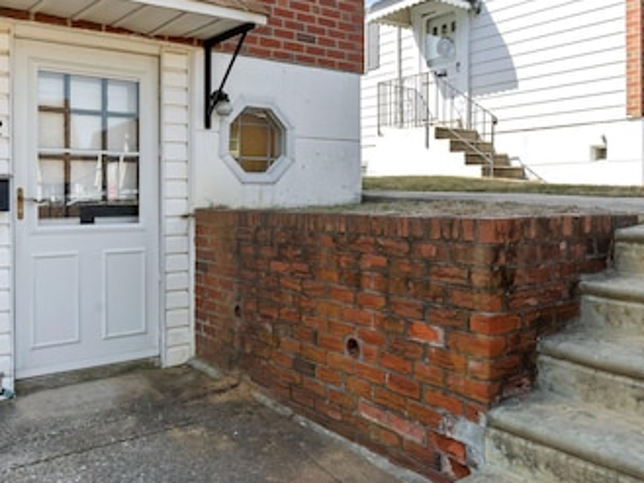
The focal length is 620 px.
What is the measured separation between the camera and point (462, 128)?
33.9 ft

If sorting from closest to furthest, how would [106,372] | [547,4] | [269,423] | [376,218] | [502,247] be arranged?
[502,247], [376,218], [269,423], [106,372], [547,4]

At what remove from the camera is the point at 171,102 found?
4132mm

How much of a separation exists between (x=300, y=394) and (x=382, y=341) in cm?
74

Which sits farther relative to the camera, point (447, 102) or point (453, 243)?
point (447, 102)

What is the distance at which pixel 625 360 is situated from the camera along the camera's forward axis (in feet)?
7.59

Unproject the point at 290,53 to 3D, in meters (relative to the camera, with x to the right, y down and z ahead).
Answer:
(-0.24, -1.42, 4.58)

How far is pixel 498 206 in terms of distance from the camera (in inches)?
147

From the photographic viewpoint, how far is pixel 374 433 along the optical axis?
2.88 metres

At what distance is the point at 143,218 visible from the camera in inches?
163

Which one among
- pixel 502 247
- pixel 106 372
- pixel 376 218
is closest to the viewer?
pixel 502 247

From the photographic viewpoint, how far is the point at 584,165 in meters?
8.89

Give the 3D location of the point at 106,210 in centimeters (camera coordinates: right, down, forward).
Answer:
(-142, -21, 402)

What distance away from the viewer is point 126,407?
3.48 m

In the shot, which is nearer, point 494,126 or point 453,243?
point 453,243

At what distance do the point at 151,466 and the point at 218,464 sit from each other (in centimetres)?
30

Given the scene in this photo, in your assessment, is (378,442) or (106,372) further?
(106,372)

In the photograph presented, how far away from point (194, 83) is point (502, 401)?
293 cm

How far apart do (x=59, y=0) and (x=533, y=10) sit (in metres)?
8.05

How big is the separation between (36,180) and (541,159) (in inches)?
303

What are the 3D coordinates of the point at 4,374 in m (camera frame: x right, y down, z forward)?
(-1.85, 0.77, 3.59)

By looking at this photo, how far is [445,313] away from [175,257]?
7.50ft

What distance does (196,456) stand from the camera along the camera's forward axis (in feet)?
9.56
